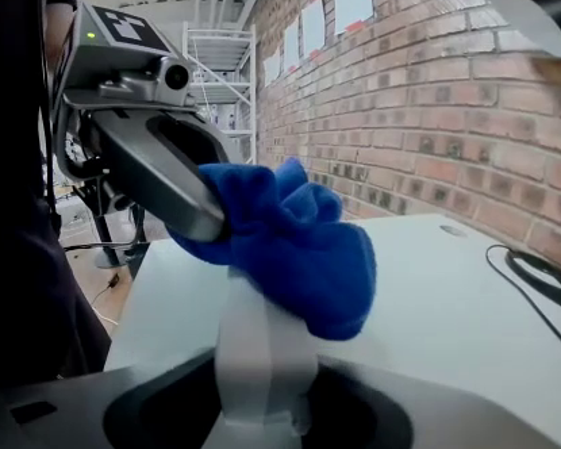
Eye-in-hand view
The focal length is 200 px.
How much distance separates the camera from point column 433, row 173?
17.8 inches
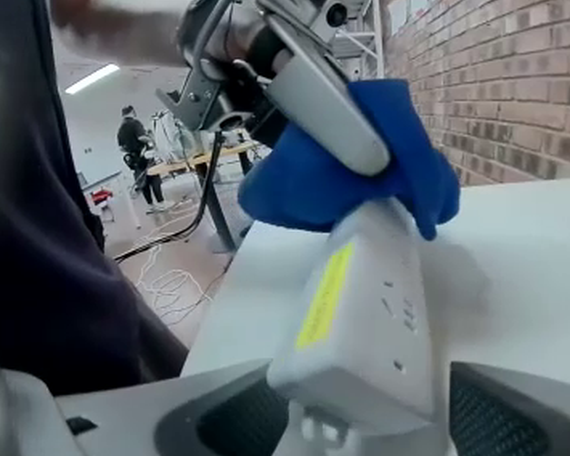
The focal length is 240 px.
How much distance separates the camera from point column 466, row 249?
6.4 inches
